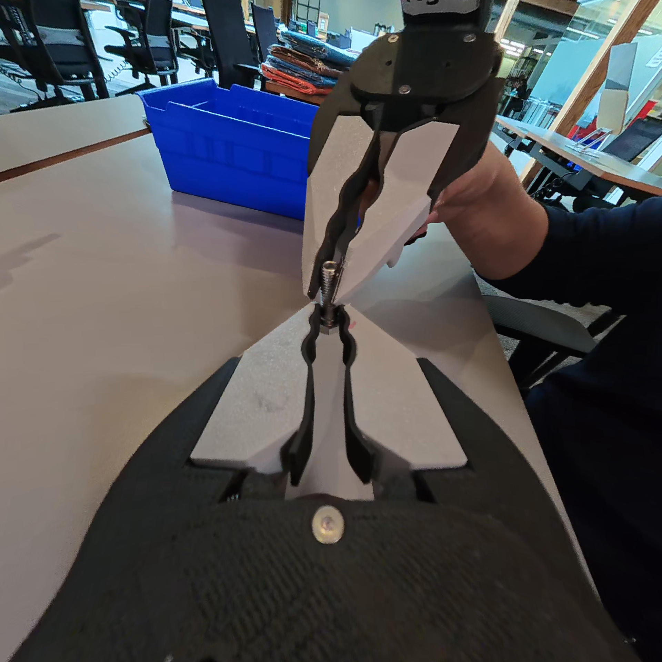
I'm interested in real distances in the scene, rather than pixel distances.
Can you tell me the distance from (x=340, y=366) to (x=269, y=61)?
72.31 inches

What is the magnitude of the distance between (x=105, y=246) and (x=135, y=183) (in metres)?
0.15

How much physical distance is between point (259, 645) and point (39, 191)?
18.65 inches

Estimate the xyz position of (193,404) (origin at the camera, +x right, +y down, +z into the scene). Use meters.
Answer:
(-0.038, 0.021, 0.078)

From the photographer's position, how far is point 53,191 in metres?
0.32

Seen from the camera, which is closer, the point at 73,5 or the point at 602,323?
the point at 602,323

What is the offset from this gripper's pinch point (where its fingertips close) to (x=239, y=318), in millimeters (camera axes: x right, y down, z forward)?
(-81, 4, 94)

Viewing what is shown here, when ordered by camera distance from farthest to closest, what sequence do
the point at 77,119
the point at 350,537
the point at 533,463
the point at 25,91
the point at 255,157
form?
the point at 25,91
the point at 77,119
the point at 255,157
the point at 533,463
the point at 350,537

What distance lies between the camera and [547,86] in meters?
4.65

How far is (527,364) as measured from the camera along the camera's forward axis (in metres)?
0.50

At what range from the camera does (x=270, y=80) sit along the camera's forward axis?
4.733 ft

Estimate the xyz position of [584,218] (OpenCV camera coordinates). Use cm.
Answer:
(29.4, -13.0, 32.2)

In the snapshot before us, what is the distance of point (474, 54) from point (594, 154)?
283.8 cm

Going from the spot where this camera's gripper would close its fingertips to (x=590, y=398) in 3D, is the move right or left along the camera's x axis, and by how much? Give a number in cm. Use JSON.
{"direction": "right", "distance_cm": 26.9}

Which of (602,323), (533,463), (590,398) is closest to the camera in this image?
(533,463)

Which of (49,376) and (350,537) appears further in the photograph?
(49,376)

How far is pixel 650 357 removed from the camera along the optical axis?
0.26 meters

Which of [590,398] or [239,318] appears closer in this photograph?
[239,318]

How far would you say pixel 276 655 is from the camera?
1.46 inches

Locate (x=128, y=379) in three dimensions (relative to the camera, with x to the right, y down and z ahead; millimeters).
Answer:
(-138, 33, 189)

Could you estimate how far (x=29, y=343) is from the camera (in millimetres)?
192

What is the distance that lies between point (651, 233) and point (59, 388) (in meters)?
0.54

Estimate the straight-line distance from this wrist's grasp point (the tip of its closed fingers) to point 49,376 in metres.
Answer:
0.19

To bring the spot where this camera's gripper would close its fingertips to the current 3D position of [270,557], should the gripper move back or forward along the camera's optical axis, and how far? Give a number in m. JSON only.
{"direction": "back", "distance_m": 0.107}

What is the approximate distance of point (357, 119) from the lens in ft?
0.48

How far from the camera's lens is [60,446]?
155 mm

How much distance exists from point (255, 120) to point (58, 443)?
0.53 m
